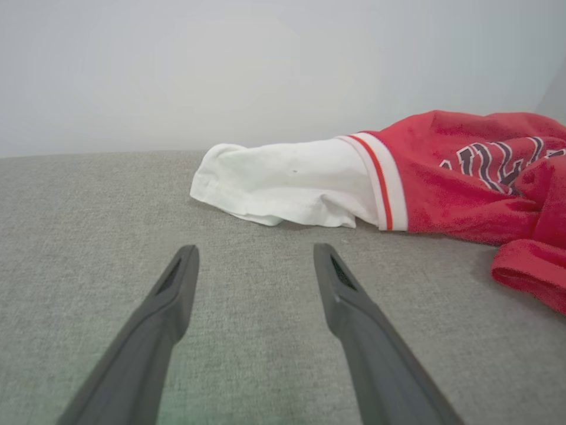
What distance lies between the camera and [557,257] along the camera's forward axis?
6.81 inches

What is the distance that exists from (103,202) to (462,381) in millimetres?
261

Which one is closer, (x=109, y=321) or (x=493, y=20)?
(x=109, y=321)

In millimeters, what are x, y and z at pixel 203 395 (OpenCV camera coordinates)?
(-35, 80, 124)

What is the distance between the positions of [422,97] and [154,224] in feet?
1.58

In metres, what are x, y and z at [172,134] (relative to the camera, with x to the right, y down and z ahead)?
(-0.177, -0.124, 0.447)

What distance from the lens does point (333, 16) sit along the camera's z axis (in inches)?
15.32

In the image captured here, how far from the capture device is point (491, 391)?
13.7 centimetres

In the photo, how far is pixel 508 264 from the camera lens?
6.97 inches

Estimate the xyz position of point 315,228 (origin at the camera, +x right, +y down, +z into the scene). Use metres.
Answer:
(0.023, 0.012, 0.210)

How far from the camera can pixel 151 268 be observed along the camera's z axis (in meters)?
0.17

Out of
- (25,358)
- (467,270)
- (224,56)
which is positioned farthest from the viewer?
(224,56)

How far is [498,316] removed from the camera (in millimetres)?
167

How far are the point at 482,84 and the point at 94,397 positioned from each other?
0.64 m

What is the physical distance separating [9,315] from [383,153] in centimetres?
24.7

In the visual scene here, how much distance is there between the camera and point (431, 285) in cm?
17.9

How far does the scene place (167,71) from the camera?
0.39 metres

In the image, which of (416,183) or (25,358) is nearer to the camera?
(25,358)

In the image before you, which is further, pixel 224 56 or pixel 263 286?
pixel 224 56

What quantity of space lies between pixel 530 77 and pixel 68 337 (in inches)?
28.82

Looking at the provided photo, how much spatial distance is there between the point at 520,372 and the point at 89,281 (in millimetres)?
234

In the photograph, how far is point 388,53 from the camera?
43.5cm

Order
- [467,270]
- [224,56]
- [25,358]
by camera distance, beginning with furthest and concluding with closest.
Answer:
[224,56], [467,270], [25,358]
